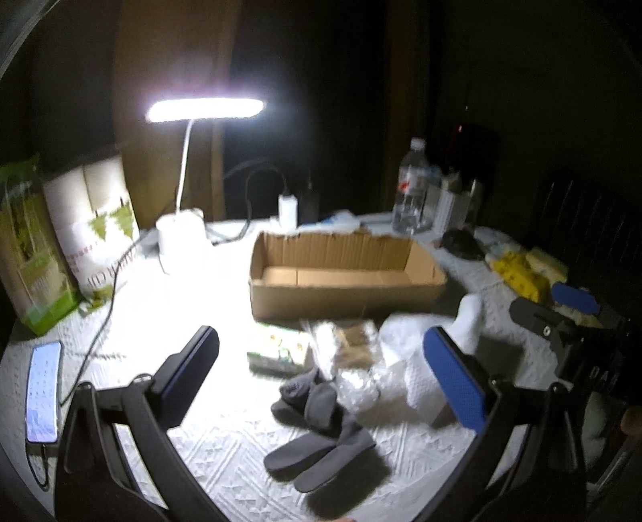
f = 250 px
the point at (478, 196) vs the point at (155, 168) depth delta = 14cm
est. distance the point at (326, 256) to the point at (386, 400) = 25cm
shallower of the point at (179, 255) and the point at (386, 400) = the point at (386, 400)
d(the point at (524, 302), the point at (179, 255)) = 47cm
